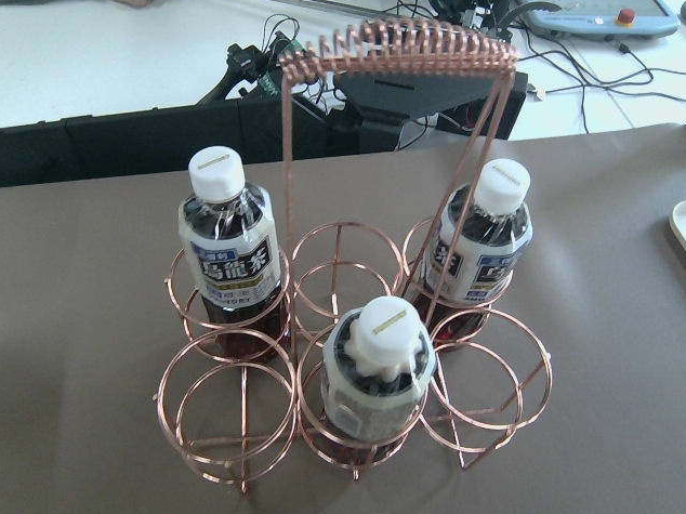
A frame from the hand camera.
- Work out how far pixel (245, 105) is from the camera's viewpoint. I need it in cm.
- roughly 57.6 cm
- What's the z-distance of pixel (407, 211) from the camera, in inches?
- roughly 22.1 in
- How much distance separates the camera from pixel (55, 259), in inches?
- roughly 19.6 in
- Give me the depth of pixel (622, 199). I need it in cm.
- roughly 59.5 cm
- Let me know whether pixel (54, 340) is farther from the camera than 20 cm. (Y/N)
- Y
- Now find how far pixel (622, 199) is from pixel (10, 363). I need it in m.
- roughly 0.659 m
